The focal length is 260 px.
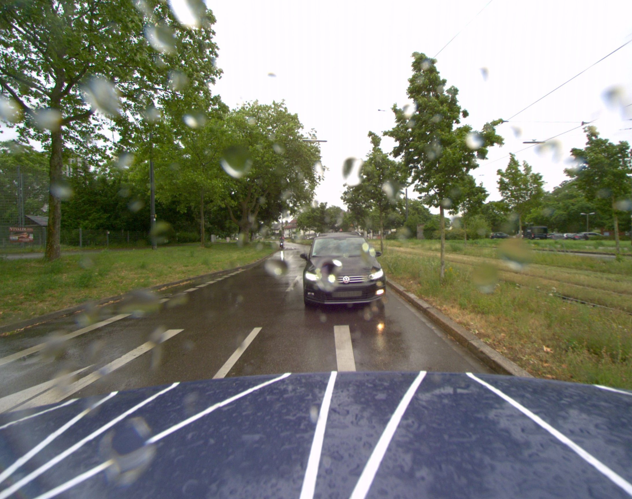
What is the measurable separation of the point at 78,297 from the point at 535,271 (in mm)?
15025

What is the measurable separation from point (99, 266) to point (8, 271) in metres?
2.44

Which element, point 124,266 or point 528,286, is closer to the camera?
point 528,286

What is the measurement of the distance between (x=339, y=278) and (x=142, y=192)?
3107cm

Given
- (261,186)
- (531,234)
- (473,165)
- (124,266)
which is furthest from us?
(531,234)

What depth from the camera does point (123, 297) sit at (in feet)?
25.8

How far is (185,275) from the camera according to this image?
1132cm

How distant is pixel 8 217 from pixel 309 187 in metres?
37.4

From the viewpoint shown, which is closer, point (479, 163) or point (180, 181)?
point (479, 163)

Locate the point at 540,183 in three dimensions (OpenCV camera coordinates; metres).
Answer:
(13.85, -4.05, 15.04)

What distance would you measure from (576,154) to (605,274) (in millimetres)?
5961

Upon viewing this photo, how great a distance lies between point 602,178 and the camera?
10.4 metres

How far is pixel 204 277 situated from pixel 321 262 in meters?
7.13

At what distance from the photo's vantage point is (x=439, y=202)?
260 inches

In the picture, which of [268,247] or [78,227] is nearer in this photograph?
[78,227]

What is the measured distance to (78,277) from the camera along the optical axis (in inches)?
371

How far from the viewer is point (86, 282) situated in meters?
7.83

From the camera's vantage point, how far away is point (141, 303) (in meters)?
7.83

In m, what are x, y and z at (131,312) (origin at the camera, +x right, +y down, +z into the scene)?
(-4.44, 1.50, 6.83)

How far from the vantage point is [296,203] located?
35020 mm

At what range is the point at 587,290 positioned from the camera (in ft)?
22.1

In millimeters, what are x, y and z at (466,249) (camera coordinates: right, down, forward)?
(12679, -22, 21066)

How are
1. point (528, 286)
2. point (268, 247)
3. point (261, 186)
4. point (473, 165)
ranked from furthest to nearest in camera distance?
point (268, 247), point (261, 186), point (528, 286), point (473, 165)
